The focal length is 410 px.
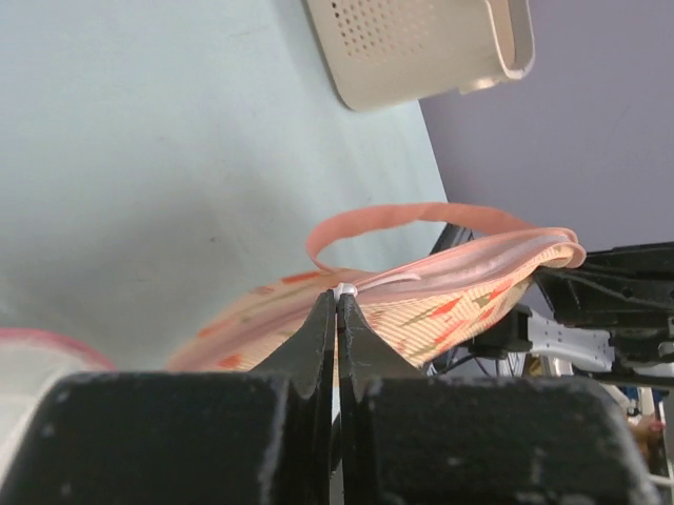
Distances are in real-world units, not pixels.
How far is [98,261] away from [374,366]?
244 millimetres

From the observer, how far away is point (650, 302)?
332 mm

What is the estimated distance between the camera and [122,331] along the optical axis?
27.2cm

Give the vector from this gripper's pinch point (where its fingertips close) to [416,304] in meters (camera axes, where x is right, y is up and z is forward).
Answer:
(0.038, -0.005, 0.044)

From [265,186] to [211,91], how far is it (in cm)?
9.6

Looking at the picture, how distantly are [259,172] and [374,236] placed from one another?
21.4 centimetres

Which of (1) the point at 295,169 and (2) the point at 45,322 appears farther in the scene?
(1) the point at 295,169

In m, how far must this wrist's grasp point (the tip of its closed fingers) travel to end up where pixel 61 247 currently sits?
0.194

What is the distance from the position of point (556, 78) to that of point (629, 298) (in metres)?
0.487

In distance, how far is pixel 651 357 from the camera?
17.31 inches

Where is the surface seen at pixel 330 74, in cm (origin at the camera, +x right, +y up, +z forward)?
(-1.3, 22.2, 50.0)

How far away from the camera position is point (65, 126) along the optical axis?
254 mm

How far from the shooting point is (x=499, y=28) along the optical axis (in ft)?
1.927

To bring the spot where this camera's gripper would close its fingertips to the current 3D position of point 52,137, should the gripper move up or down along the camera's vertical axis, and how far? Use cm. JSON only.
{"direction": "up", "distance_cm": 9.0}

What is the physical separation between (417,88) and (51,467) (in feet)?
1.617

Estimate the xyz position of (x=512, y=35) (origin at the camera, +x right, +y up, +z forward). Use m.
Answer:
(0.245, 0.315, 0.582)

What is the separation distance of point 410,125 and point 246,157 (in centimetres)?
38.8

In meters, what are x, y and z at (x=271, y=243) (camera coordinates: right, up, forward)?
(-0.066, 0.012, 0.394)

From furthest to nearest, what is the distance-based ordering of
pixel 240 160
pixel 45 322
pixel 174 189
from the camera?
1. pixel 240 160
2. pixel 174 189
3. pixel 45 322

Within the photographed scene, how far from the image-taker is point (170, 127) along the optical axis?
0.315 meters

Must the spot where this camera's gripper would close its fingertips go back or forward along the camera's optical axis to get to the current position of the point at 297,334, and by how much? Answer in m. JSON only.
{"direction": "back", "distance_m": 0.045}

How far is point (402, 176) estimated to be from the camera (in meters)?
0.645

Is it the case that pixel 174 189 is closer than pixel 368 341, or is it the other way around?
pixel 368 341

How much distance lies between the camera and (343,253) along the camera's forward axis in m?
0.492

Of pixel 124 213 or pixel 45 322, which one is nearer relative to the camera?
pixel 45 322

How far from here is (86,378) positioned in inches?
1.38

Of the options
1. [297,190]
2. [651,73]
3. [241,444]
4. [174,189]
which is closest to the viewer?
[241,444]
